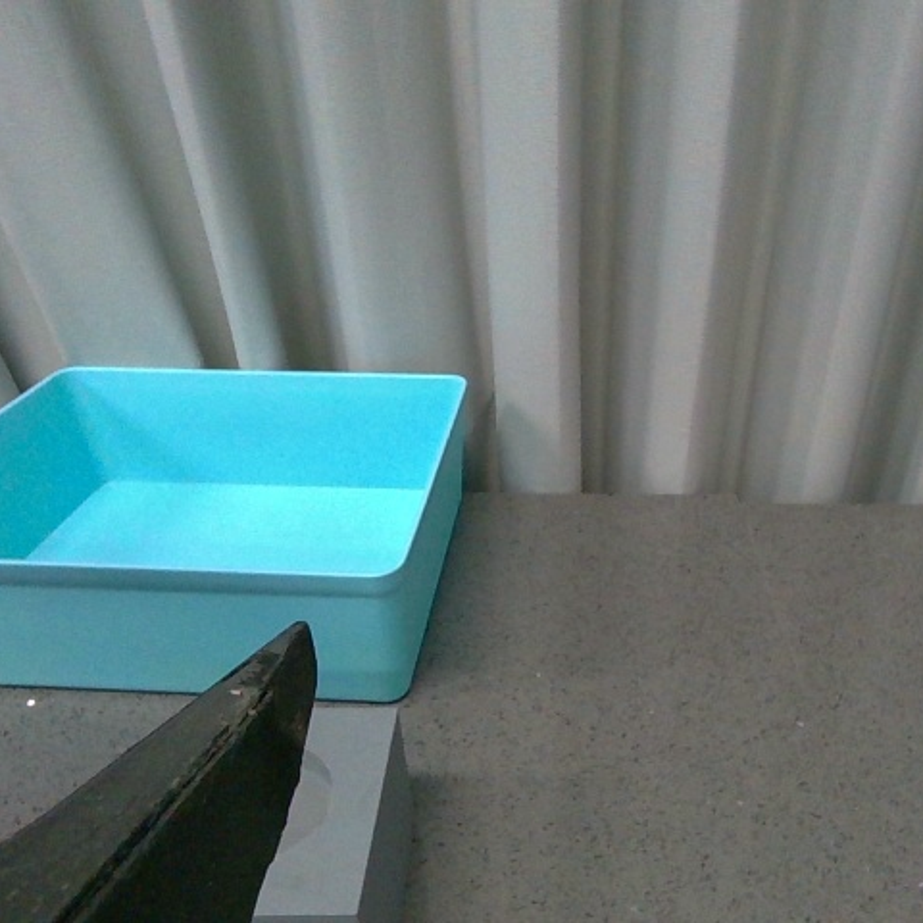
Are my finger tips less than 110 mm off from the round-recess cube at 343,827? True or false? False.
